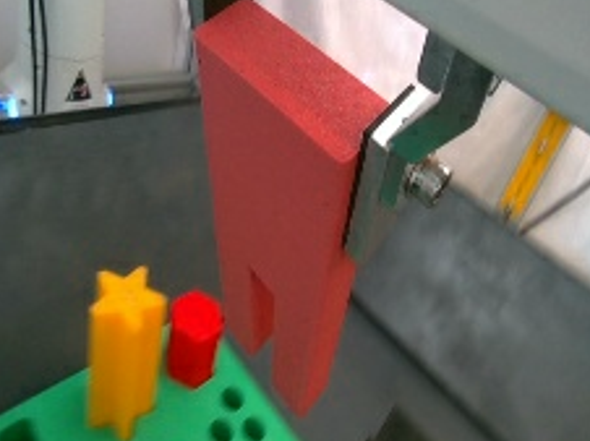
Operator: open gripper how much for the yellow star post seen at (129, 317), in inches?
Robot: 2.1 in
